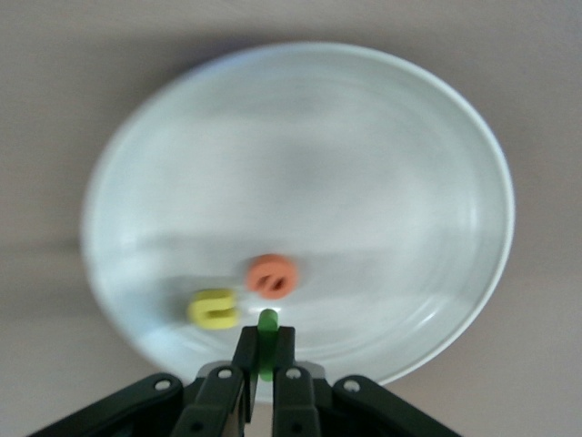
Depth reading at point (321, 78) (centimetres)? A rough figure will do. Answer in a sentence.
Seen from the camera, point (321, 78) lies at a depth of 14 centimeters.

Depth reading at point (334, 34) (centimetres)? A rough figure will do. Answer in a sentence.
Seen from the camera, point (334, 34) lies at a depth of 14 centimeters.

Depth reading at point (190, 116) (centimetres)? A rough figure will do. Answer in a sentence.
Seen from the camera, point (190, 116) lies at a depth of 15 centimeters.

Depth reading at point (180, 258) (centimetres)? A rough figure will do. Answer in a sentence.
Seen from the camera, point (180, 258) lies at a depth of 19 centimeters.

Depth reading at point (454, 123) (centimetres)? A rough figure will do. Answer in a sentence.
Seen from the camera, point (454, 123) lies at a depth of 15 centimeters.

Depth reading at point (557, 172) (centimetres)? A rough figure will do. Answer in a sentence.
Seen from the camera, point (557, 172) lies at a depth of 18 centimeters.

